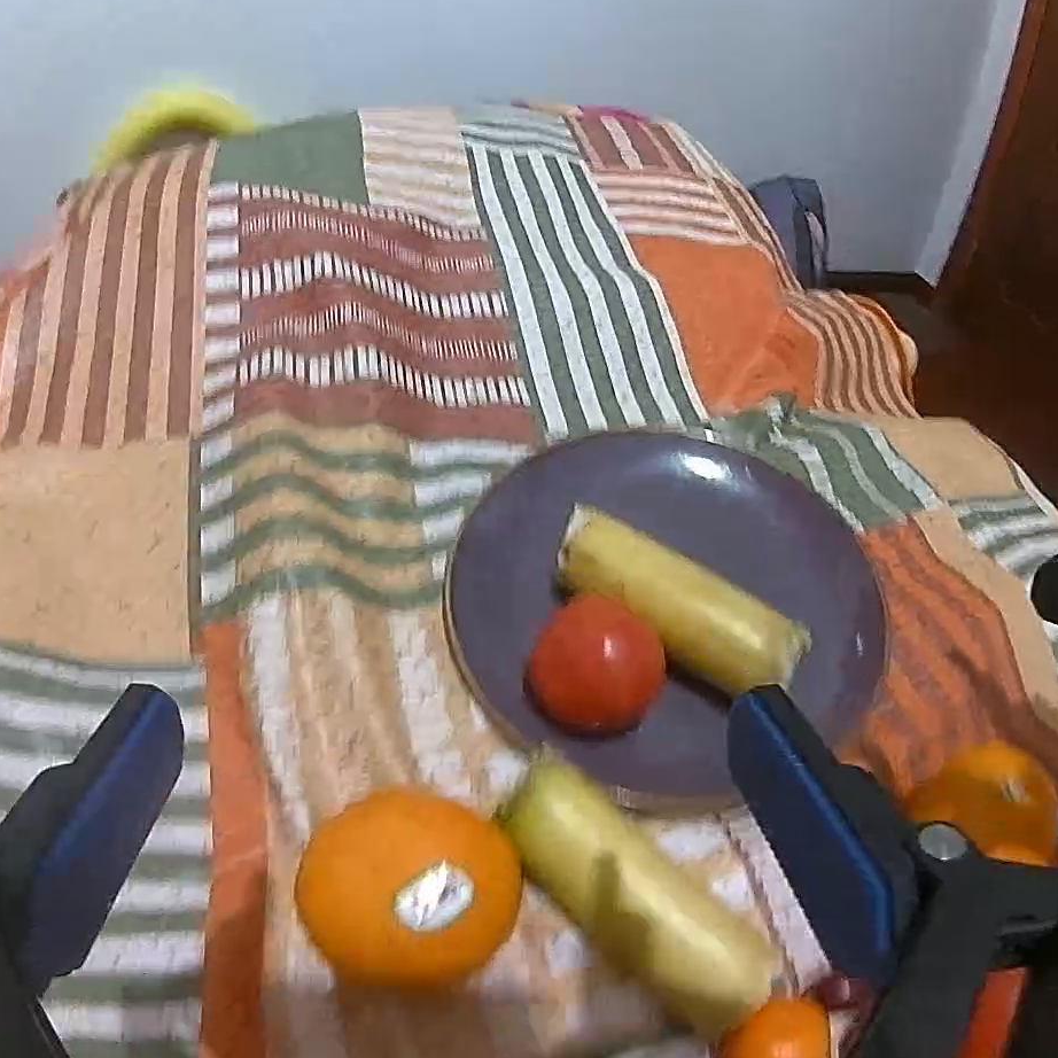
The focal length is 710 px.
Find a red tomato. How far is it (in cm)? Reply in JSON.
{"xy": [593, 664], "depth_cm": 22.7}
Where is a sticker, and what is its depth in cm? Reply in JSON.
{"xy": [433, 897], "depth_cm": 16.2}
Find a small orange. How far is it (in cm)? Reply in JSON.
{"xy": [772, 1041], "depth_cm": 14.1}
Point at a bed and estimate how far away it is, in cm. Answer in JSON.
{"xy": [88, 547], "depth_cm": 28.7}
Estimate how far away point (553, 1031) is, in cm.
16.9
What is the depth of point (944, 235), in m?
1.72
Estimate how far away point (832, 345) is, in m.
0.45
